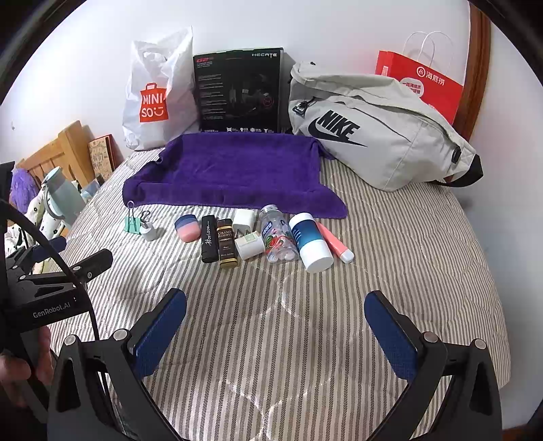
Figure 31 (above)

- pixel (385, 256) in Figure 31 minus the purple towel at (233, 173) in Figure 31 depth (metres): -0.11
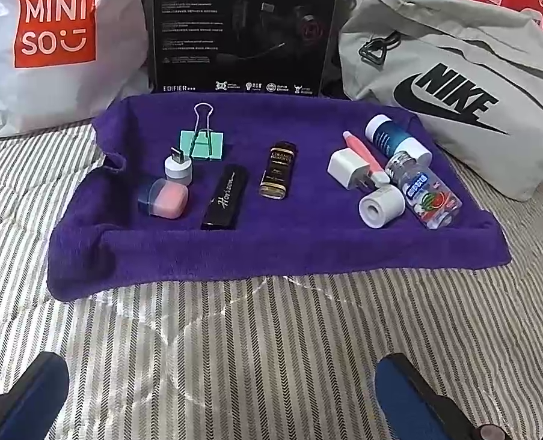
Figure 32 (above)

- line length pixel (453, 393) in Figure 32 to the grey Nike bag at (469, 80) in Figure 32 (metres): 0.33
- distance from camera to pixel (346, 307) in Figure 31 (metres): 0.22
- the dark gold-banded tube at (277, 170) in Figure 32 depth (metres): 0.33
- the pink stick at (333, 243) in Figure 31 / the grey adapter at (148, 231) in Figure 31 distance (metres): 0.27
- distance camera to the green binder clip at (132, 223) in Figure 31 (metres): 0.29
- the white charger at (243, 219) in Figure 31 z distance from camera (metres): 0.28
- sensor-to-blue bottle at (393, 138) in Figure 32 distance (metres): 0.37
